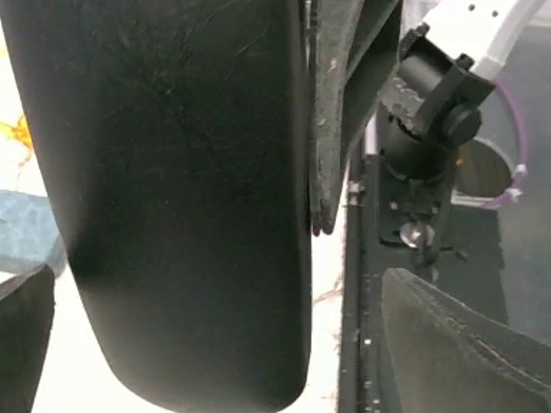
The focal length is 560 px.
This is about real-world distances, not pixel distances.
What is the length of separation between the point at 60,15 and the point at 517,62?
0.690 meters

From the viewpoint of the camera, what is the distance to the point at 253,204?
122 mm

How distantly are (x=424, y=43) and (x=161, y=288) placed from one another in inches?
15.36

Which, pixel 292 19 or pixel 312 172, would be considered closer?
pixel 292 19

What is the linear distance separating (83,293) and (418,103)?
0.377 metres

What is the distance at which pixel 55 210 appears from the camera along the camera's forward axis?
0.131 meters

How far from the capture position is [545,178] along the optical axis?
0.586 meters

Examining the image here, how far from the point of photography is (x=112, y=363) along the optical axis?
0.156 metres

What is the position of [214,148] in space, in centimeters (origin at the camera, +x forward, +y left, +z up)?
(11.5, 1.3, 1.2)

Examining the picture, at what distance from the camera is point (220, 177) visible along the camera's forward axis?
118 mm

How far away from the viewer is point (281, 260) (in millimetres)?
130

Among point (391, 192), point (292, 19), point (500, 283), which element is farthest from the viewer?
point (391, 192)

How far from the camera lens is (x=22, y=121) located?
1.921 ft

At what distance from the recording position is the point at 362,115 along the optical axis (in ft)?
0.539

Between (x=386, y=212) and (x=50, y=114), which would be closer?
(x=50, y=114)

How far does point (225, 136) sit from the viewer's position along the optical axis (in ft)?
0.373

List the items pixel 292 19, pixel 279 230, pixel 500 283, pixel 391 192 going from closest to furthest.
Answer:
pixel 292 19, pixel 279 230, pixel 500 283, pixel 391 192

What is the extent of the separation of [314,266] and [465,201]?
171mm

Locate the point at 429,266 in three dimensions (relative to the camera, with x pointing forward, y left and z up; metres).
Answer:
(0.511, -0.137, -0.053)

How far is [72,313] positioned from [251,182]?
0.395 m

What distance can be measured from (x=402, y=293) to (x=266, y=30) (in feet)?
0.222

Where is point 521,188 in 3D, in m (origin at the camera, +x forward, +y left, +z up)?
(0.576, -0.246, 0.018)
